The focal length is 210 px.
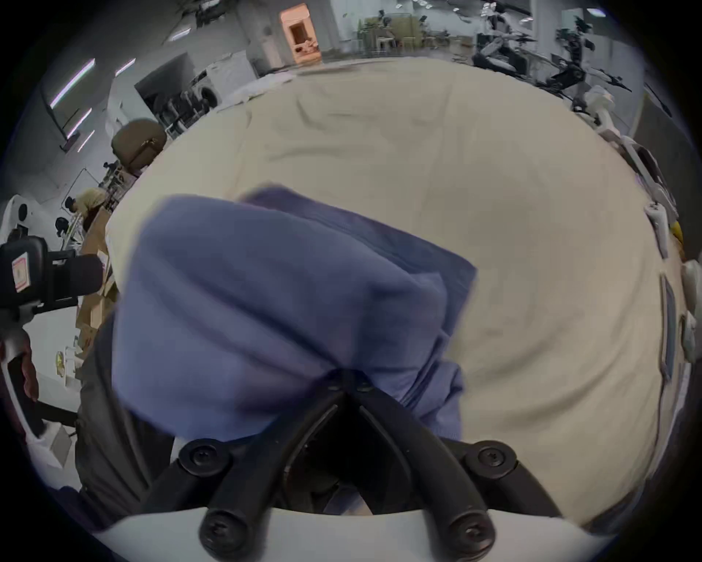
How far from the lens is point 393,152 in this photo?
17.4 cm

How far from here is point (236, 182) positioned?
20.0cm

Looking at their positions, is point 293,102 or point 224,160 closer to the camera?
point 224,160

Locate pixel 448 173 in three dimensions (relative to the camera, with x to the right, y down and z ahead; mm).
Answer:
(84, -94, 153)

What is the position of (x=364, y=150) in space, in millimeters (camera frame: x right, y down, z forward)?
(13, -131, 182)

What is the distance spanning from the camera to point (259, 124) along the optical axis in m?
0.28

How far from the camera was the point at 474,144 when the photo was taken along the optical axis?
16.6 centimetres

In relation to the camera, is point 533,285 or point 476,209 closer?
point 533,285

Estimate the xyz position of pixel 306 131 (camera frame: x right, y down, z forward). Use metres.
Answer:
(-0.058, -0.196, 0.222)

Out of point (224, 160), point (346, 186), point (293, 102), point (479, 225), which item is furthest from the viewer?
point (293, 102)

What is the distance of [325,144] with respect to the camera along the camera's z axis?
198mm

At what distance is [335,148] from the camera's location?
0.19 metres

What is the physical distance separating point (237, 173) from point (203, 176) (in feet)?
0.29

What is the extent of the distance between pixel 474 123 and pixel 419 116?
74mm

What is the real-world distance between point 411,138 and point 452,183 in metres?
0.08

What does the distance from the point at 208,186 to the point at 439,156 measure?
0.28 metres

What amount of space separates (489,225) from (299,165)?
18.3cm

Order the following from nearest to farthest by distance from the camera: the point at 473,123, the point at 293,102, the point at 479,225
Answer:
1. the point at 479,225
2. the point at 473,123
3. the point at 293,102

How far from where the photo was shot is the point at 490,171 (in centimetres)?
14.8

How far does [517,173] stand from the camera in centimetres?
14.3

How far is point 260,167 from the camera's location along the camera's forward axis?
0.20 metres

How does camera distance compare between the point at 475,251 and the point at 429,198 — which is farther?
the point at 429,198
